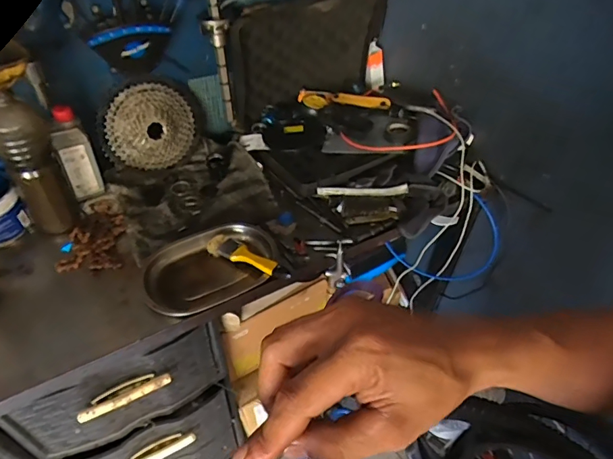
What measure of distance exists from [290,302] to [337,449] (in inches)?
27.23

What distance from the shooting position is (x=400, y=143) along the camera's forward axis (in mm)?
856

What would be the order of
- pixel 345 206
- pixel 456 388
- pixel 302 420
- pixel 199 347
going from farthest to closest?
1. pixel 345 206
2. pixel 199 347
3. pixel 456 388
4. pixel 302 420

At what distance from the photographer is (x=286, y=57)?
0.905m

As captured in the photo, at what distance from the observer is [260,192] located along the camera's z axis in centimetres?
87.1

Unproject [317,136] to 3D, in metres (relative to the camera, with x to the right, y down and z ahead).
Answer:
(0.023, -0.195, 0.919)

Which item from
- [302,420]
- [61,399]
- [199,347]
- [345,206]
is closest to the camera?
[302,420]

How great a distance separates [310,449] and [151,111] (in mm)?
735

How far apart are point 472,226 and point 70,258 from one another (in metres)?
0.766

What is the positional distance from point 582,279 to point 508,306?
0.162 metres

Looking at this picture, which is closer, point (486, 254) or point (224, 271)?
point (224, 271)

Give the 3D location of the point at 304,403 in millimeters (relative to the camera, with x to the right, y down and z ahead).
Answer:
(-1, 89, 226)

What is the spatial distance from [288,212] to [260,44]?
325 millimetres

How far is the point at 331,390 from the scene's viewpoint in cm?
22.9

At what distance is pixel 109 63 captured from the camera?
0.775 m

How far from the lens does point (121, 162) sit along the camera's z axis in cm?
86.0

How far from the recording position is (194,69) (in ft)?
2.783

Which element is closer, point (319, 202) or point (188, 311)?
point (188, 311)

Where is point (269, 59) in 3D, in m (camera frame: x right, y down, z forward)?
(-0.075, -0.341, 0.887)

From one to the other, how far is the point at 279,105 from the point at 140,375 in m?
0.629

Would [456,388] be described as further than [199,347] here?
No

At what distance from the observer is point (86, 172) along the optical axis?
808 mm

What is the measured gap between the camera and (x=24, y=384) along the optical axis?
63.4cm
